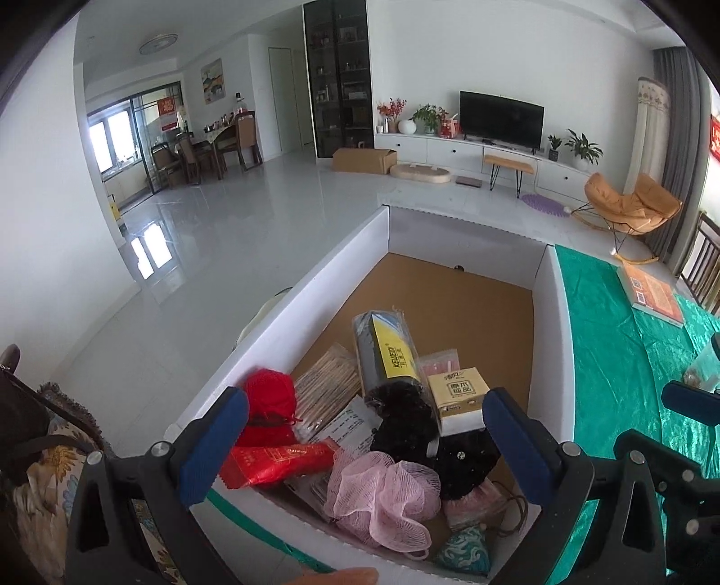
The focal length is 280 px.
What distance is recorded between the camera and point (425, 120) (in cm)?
238.3

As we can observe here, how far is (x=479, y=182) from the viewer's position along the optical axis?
2.372 m

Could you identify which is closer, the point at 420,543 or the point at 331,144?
the point at 420,543

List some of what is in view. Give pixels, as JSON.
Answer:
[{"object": "pink mesh puff", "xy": [382, 495]}, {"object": "box", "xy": [555, 341]}]

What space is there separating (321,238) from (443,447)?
64.75 inches

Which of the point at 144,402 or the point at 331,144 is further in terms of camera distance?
the point at 331,144

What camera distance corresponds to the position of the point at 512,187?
2278mm

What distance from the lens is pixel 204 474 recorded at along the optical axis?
0.061 meters

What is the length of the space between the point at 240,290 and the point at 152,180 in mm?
3798

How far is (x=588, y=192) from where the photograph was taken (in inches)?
57.50

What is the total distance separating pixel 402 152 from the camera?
8.639 feet

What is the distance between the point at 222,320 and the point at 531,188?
2827mm

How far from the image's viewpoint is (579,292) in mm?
439

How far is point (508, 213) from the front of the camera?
190.3 centimetres

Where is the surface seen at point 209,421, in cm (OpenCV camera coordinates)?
(-5.0, 3.7, 7.5)

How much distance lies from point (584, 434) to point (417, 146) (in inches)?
116.11

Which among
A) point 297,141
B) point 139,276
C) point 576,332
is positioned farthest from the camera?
point 297,141

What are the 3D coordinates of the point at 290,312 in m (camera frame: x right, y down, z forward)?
(-0.093, 0.005, 0.339)
